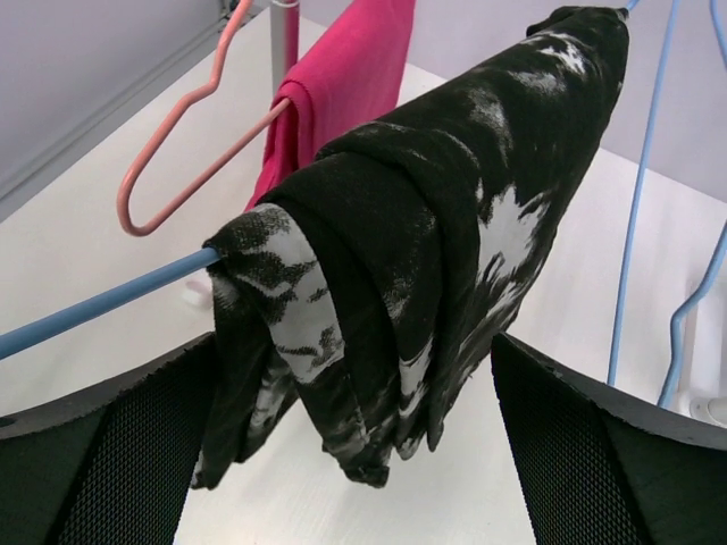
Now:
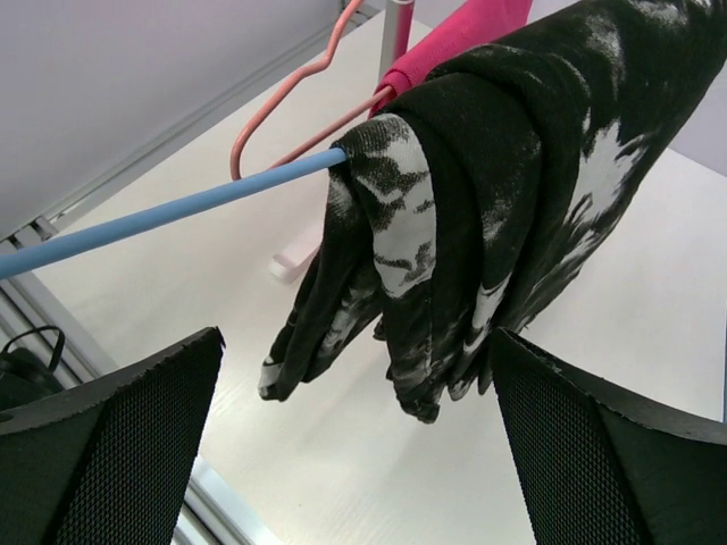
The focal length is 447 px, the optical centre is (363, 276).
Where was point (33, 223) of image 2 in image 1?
out of view
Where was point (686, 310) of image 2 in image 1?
[591, 279]
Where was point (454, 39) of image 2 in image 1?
[347, 43]
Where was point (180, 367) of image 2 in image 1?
on the gripper
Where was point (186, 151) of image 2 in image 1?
[69, 177]
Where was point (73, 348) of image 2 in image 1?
out of view
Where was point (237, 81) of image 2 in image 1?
[118, 92]
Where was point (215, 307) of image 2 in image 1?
[127, 347]
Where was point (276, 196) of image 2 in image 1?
[180, 217]
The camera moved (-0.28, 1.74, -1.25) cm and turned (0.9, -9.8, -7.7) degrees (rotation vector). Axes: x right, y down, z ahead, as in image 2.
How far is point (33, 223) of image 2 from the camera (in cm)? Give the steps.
In image 1: out of view, so can't triangulate
Depth ≈ 57.1 cm
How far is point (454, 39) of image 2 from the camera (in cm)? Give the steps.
In image 1: (347, 43)
Lens distortion: small
Corrected for the turn = (347, 43) rotated by (-0.9, 9.8, 7.7) degrees = (455, 54)
Parallax in y = 54 - 39 = 15 px
Pixels from centre = 54 - 276 = -222 px
Depth = (focal length × move down - pixels from centre × move ahead) / parallax = (447 × 1.74 - (-222) × (-1.25)) / 15 = (777.78 - 277.5) / 15 = 500.28 / 15 = 33.4 cm
